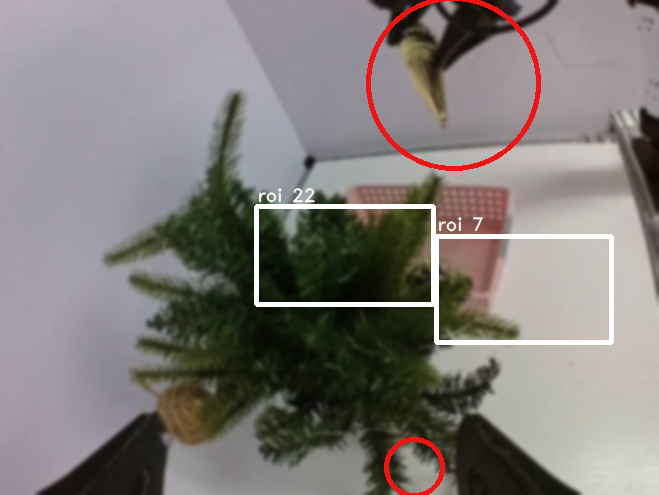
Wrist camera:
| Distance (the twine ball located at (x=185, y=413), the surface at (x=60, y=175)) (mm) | 383 |
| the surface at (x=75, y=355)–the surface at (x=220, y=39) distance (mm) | 645 |
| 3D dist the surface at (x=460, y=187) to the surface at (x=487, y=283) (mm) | 160 |
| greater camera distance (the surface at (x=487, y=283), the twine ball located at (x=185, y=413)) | surface at (x=487, y=283) |
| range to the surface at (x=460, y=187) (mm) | 609 |
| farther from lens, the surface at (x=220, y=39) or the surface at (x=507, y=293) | surface at (x=220, y=39) |
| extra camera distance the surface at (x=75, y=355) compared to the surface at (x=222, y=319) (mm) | 226 |
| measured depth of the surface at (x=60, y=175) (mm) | 445 |
